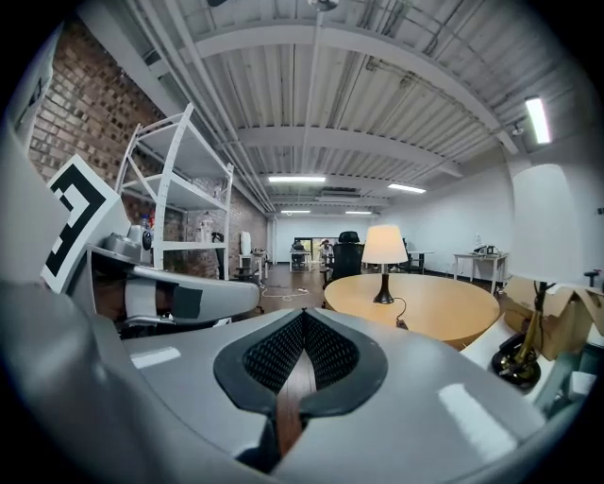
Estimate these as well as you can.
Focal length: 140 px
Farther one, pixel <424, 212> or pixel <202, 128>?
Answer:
Pixel <424, 212>.
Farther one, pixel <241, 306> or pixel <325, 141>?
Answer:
Pixel <325, 141>.
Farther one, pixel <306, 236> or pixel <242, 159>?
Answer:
Pixel <306, 236>.
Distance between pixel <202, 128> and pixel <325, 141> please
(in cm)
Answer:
198 cm.
